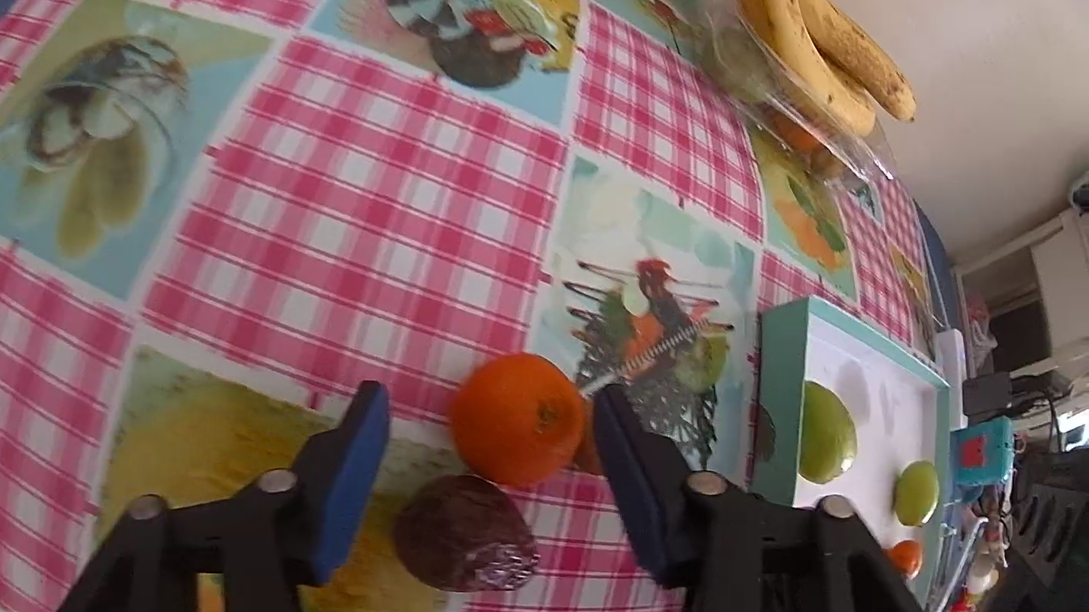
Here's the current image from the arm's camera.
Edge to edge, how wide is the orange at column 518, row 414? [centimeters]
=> 3.7
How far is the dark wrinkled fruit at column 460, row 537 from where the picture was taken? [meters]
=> 0.103
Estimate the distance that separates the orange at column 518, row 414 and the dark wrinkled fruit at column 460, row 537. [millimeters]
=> 36
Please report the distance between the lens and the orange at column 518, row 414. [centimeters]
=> 11.7
